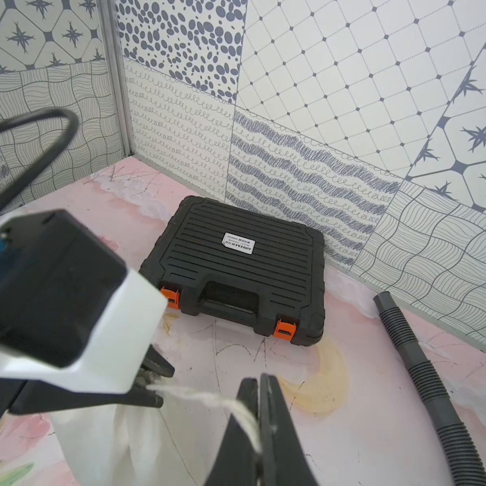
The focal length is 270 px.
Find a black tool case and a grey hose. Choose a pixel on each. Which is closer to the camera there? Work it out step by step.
Black tool case: at (234, 264), depth ≈ 56.3 cm
Grey hose: at (463, 459), depth ≈ 43.1 cm
Depths: 43.1 < 56.3
Closer: grey hose
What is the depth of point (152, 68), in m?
0.730
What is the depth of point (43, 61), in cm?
63.3
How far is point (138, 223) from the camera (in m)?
0.698
